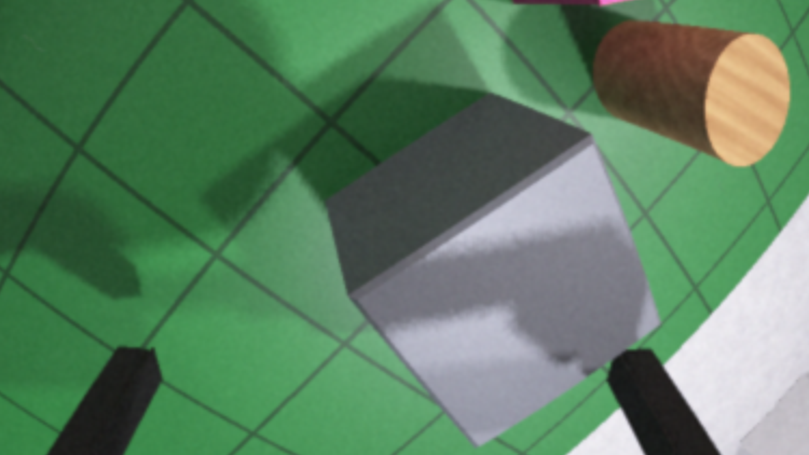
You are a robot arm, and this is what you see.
Fingertip proximity: the block seen at [495, 262] or the cylinder?
block

Would the spot at pixel [249, 240] remain out ahead of the end effector after it moves 1.5 centimetres forward? True or false?
true

to get to the spot at pixel [794, 149], which way does the gripper go and how far on each axis
Measure in centimetres. Leave out the unit. Count right and up and forward as positive.
15.0, 3.9, 6.1

My hand camera: how far up or down to the spot at pixel [272, 182] from my aim, in centimetres? Leave out the unit. Count up as positive.
3.4

